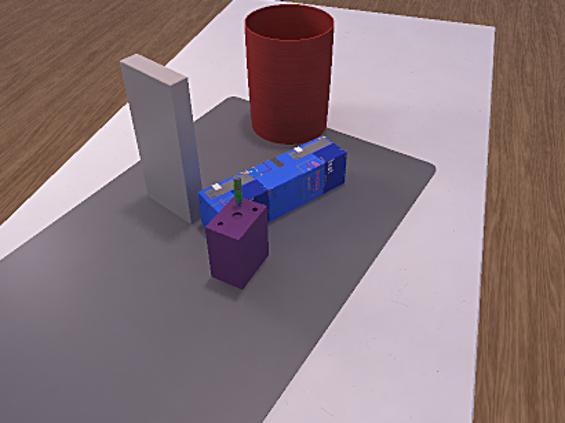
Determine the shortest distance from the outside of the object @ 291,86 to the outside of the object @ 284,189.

61 millimeters

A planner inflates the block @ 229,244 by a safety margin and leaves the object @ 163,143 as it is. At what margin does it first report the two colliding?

69 millimeters

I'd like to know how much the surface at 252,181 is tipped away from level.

0 degrees

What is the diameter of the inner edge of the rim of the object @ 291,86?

123 millimeters

